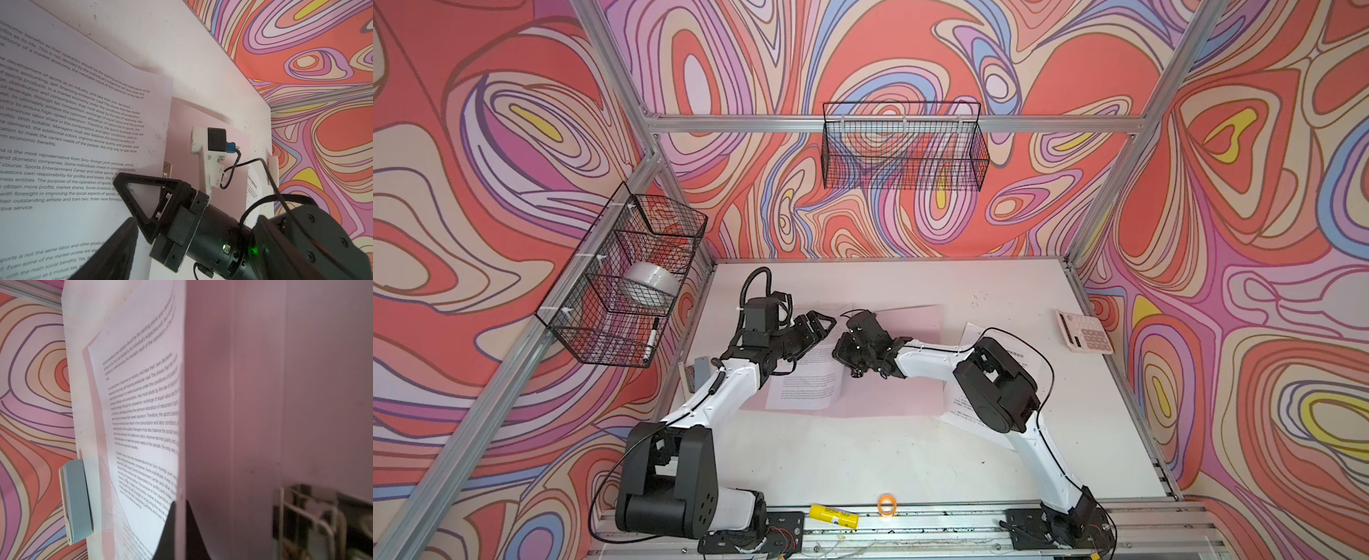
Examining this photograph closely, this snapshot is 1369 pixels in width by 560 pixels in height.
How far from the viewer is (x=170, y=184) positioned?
183mm

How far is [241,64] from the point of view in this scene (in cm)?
55.3

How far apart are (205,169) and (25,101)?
18.7cm

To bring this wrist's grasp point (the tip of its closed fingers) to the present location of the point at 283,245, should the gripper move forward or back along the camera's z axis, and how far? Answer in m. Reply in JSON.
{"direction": "back", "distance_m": 0.027}

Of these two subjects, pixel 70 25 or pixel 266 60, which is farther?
pixel 266 60

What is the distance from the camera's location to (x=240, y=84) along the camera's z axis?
522mm

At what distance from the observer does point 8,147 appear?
144 mm

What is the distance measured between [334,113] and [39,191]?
935mm

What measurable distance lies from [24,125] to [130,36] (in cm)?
17.0

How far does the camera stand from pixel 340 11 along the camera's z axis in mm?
359

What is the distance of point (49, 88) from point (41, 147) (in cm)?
5.7

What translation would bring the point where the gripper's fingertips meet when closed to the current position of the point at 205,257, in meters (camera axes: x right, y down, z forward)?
(0.015, 0.061, 0.064)

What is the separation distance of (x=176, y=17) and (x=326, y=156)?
757mm

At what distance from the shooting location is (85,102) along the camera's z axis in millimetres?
188

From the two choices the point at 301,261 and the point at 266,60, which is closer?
the point at 301,261

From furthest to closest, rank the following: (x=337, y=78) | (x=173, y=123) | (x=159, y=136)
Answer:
(x=337, y=78)
(x=173, y=123)
(x=159, y=136)

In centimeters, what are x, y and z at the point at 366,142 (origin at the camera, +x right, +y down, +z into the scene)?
(68.8, 1.1, 55.9)

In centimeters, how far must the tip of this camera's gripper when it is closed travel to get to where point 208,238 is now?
7.9

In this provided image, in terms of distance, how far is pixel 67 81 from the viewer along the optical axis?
0.18 metres

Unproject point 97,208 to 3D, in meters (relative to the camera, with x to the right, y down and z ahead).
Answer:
(-0.103, 0.075, 0.189)

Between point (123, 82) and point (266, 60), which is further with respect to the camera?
point (266, 60)

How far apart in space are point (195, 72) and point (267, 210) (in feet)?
1.89

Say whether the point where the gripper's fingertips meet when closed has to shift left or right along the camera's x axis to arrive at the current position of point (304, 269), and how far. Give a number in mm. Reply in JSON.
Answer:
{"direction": "right", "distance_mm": 40}

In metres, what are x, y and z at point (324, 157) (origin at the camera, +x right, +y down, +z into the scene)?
(0.592, 0.069, 0.637)

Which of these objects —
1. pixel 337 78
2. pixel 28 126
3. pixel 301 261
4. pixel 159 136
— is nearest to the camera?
pixel 301 261

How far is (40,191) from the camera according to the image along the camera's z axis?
15.6 cm

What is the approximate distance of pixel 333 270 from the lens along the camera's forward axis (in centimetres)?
10.3
